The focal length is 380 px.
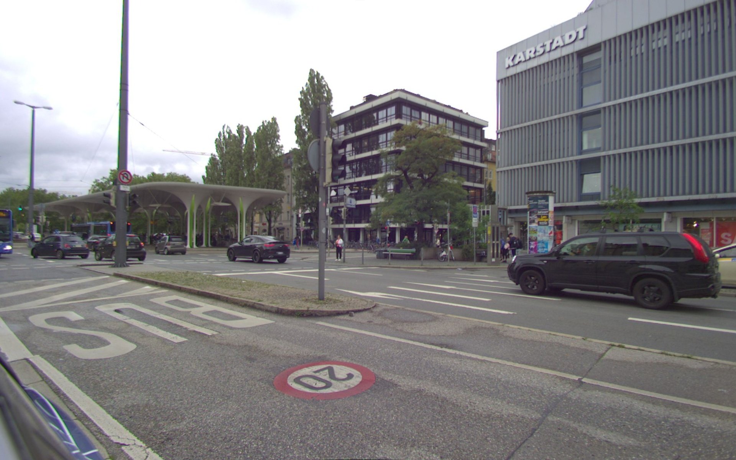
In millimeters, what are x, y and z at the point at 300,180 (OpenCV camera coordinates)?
(-9768, -7368, 60569)

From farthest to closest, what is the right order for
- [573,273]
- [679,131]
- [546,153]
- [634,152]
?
1. [546,153]
2. [634,152]
3. [679,131]
4. [573,273]

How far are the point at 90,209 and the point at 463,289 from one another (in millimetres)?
73541

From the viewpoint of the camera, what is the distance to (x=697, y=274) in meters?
7.74

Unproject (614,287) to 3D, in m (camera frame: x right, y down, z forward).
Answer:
(5.77, 1.30, 8.74)

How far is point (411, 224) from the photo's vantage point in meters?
23.2

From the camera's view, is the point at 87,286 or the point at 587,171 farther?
the point at 587,171

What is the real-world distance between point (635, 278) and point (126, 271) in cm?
1633

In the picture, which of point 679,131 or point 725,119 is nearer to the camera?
point 725,119

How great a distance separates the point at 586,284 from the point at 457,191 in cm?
1966

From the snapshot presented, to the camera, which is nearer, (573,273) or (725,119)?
(573,273)

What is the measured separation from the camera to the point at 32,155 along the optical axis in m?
40.0

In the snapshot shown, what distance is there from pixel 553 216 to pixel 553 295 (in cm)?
1314

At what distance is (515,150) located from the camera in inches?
1521

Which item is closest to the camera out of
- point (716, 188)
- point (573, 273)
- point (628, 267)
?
point (628, 267)

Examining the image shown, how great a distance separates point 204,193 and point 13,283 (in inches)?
1251

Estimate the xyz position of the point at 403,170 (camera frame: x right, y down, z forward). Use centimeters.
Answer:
(287, -395, 2677)

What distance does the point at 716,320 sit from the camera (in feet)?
23.0

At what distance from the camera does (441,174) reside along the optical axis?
27.3m

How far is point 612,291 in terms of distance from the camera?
890 centimetres

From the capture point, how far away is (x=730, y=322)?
22.7ft

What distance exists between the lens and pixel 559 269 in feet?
32.5

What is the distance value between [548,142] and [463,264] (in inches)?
821
